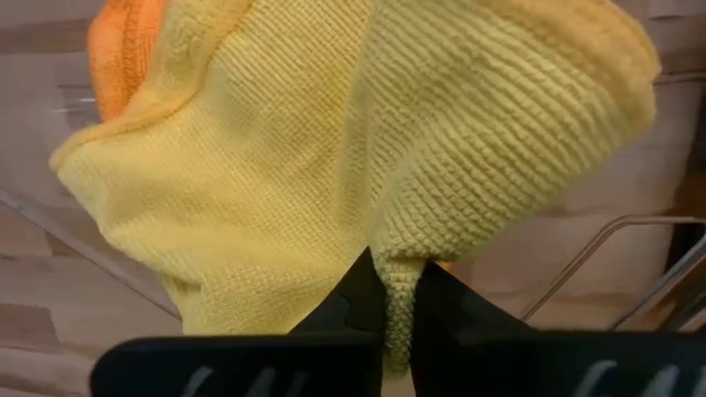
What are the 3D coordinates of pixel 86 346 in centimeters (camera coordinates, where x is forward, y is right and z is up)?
(27.5, -21.2, -11.4)

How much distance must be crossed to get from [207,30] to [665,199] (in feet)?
0.741

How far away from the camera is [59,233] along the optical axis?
0.812 ft

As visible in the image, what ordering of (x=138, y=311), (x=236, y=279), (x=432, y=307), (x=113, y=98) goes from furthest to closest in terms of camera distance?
(x=138, y=311) > (x=113, y=98) > (x=236, y=279) > (x=432, y=307)

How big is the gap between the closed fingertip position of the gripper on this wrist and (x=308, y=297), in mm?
67

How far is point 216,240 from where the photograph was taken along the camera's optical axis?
0.172m

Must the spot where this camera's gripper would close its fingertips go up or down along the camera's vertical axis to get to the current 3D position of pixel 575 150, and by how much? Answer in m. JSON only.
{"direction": "up", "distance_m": 0.029}

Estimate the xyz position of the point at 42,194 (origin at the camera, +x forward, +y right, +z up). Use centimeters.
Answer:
(24.1, -21.6, 0.4)

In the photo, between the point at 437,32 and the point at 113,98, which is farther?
the point at 113,98

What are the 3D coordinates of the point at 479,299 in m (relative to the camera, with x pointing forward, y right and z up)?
(0.071, 0.024, -0.020)

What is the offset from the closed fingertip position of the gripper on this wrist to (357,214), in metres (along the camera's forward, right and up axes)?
(0.050, -0.011, 0.012)

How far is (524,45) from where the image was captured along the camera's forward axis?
0.076 m

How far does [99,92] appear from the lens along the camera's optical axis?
0.600ft

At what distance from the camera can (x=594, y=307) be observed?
0.610 feet

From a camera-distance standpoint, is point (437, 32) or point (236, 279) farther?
point (236, 279)

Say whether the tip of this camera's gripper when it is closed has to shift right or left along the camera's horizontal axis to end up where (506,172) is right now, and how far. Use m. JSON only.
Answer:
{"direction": "right", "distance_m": 0.023}

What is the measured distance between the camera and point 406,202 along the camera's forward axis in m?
0.086

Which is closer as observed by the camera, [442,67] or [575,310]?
[442,67]

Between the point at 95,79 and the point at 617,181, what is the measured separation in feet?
0.863

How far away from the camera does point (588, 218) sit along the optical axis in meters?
0.174

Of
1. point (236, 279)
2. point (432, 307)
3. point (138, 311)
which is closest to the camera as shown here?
point (432, 307)

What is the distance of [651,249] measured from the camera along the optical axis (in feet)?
0.565

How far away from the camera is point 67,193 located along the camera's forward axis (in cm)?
23.6

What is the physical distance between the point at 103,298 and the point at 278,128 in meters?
0.202

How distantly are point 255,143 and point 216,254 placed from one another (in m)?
0.056

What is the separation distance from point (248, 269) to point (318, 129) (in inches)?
2.82

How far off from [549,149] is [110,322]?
0.308m
